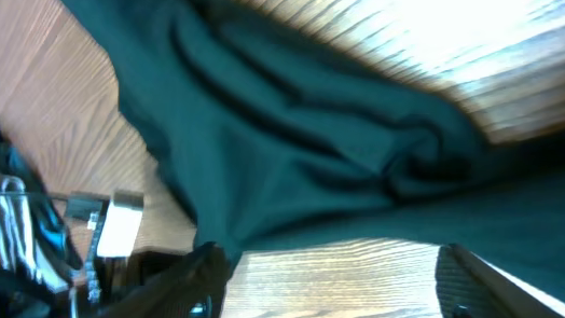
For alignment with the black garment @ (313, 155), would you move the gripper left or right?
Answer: Left, no doubt.
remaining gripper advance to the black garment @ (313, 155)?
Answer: Close to 5.3 inches.
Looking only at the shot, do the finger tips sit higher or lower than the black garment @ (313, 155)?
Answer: In the shot, the finger tips appear lower than the black garment @ (313, 155).
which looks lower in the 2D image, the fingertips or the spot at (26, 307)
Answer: In the 2D image, the spot at (26, 307) appears lower than the fingertips.
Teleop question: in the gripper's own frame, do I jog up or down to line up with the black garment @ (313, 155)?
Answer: You'd move down.
